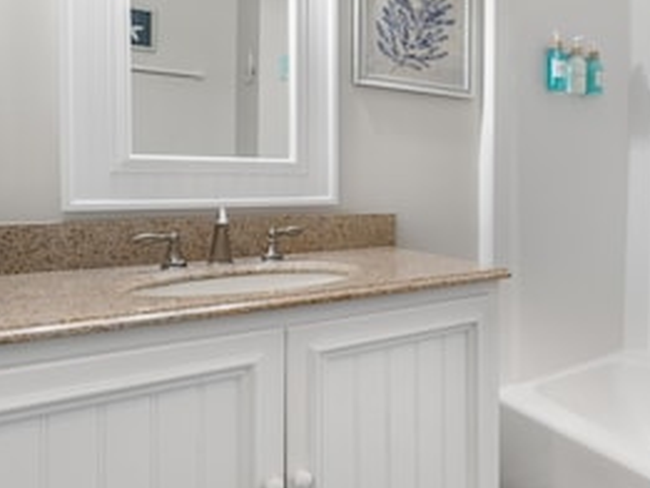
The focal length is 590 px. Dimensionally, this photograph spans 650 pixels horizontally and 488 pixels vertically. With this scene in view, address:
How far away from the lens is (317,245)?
1703mm

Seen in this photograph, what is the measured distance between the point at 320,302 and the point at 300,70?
31.7 inches

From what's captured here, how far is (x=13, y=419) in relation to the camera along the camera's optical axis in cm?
96

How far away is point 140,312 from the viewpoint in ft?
3.30

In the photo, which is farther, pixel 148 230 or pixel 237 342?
pixel 148 230

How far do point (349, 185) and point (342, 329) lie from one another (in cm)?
70

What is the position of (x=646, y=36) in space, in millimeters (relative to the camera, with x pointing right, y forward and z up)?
(1322, 2103, 866)

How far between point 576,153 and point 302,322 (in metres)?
1.46

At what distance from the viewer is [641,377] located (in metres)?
2.11

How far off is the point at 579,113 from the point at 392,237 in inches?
36.9

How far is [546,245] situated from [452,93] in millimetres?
671

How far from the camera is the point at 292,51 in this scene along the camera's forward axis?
1.65 meters

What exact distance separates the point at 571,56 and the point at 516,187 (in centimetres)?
55

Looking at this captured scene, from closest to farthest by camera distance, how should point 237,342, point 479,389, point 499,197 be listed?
1. point 237,342
2. point 479,389
3. point 499,197

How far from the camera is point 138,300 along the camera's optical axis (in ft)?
3.86

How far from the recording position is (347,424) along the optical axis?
1.17 meters

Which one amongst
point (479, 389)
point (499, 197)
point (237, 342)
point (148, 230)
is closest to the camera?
point (237, 342)

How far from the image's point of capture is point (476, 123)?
192 cm

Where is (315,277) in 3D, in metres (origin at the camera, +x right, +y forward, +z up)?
(0.00, 1.50, -0.08)

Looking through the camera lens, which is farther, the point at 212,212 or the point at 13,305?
the point at 212,212

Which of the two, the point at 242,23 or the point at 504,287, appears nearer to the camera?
the point at 242,23

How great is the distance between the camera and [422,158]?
186cm

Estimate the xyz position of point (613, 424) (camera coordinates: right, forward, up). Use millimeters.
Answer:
(1077, 2037, -683)
